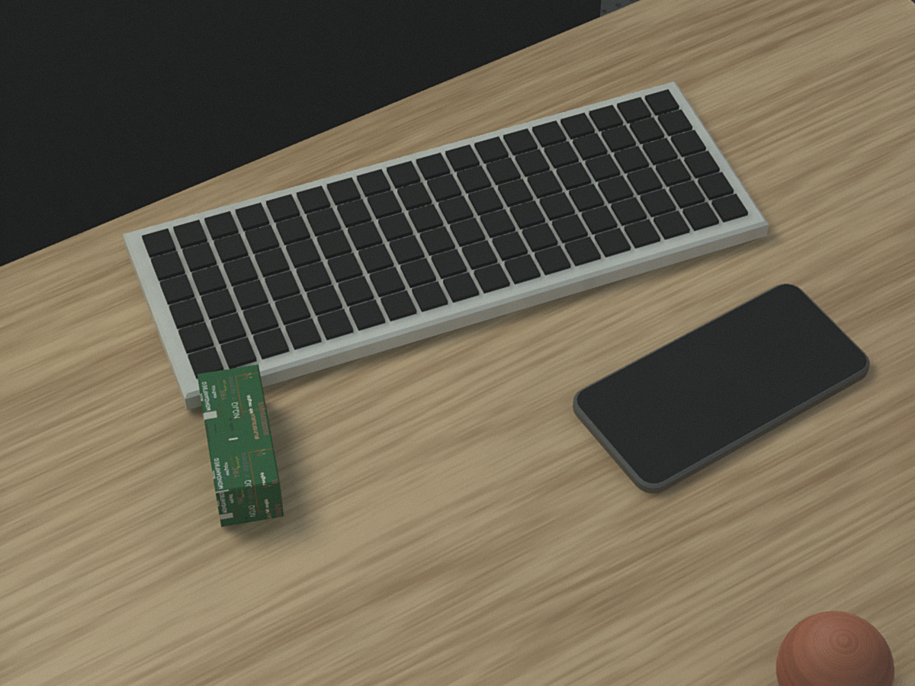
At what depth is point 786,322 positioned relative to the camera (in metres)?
1.113

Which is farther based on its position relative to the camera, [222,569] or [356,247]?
[356,247]

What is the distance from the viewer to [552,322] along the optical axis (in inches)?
44.24

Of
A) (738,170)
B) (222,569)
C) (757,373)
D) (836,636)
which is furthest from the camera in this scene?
(738,170)

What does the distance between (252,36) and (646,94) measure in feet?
1.346

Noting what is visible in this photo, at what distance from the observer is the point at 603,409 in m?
1.074

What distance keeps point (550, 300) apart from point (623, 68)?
0.202 metres

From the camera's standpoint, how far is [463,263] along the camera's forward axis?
1.129 meters

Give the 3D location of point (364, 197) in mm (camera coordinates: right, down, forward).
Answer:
(-55, -87, 1165)

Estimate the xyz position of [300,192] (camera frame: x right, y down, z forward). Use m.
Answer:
(-0.094, -0.090, 1.163)

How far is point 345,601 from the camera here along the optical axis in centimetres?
100.7

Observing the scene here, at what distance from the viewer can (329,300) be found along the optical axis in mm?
1111

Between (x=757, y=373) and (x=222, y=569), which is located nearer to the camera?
(x=222, y=569)

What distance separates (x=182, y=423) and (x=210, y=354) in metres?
0.041

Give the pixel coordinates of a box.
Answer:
(240, 446)

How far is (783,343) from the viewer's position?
1.104m

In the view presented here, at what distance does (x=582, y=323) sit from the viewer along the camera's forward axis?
3.685ft

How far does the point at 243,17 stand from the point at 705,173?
469 mm
